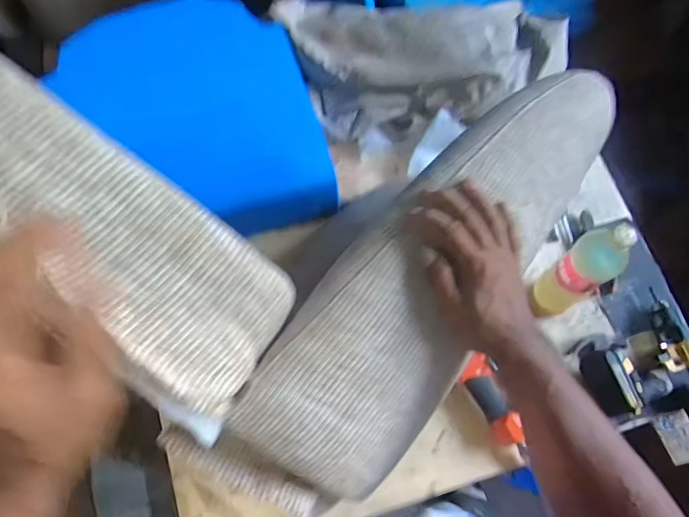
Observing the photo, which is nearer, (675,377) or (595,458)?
(595,458)

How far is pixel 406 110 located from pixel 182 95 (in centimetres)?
40.8

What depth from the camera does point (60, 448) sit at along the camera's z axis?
0.815 ft

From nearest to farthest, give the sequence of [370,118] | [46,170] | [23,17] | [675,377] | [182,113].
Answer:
1. [46,170]
2. [675,377]
3. [182,113]
4. [370,118]
5. [23,17]

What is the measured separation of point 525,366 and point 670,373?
552 millimetres

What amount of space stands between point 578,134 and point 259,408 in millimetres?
433

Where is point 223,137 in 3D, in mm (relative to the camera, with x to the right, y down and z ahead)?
(-213, -209, 910)

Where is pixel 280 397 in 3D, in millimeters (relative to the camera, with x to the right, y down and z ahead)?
(-53, 116, 403)

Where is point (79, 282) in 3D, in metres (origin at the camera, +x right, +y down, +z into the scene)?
(-0.179, 0.017, 0.342)

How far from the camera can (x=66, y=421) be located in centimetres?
24.8

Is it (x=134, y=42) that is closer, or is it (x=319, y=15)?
(x=134, y=42)

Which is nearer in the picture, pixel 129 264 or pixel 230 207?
pixel 129 264

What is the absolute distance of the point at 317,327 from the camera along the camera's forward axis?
0.42 m

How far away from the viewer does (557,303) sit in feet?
2.77

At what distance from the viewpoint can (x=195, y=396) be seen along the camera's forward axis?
354 millimetres

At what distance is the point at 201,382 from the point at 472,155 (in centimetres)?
32.8

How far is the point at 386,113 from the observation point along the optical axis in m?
1.00

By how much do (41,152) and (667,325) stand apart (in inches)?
37.32

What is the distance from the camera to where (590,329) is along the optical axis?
889 millimetres

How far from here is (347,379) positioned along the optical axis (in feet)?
1.37

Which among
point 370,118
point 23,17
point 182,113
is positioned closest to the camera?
point 182,113

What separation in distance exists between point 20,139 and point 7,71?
0.05m

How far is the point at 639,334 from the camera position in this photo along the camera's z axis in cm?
84.2
